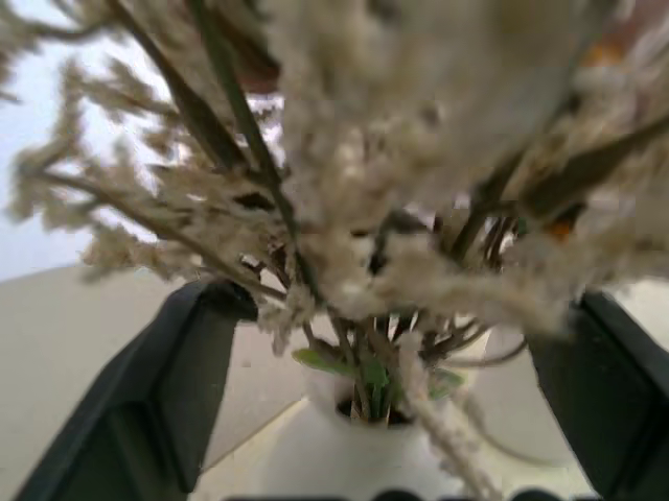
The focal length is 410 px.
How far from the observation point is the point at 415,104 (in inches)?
2.78

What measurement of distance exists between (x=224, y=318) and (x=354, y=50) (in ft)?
0.19

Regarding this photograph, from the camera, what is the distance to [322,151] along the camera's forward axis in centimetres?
7.3

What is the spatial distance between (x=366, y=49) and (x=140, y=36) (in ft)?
0.16

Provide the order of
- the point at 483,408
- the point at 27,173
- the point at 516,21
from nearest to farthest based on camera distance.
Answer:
the point at 516,21 → the point at 27,173 → the point at 483,408

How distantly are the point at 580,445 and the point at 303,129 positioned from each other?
3.12 inches

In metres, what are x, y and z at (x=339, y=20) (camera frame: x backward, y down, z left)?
(-0.064, -0.037, -0.001)

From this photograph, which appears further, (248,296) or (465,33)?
(248,296)

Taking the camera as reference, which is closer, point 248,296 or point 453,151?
point 453,151

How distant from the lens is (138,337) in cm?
7.0

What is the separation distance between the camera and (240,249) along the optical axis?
0.286 feet

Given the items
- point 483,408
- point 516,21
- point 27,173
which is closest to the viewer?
point 516,21

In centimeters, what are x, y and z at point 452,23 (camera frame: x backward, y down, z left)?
(-6.3, -3.6, -1.8)

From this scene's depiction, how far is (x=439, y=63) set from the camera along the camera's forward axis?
0.07 metres

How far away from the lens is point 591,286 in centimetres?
8.0

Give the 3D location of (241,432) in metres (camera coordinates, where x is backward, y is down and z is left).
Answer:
(-0.290, 0.127, 0.065)

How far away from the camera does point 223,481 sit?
0.25 metres

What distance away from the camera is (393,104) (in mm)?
70

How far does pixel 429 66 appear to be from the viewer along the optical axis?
0.07m

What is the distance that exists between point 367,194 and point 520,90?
0.03 meters

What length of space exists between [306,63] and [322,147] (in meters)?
0.01

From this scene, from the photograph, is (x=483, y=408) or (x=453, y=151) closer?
(x=453, y=151)

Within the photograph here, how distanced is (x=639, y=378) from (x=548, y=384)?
0.090 feet
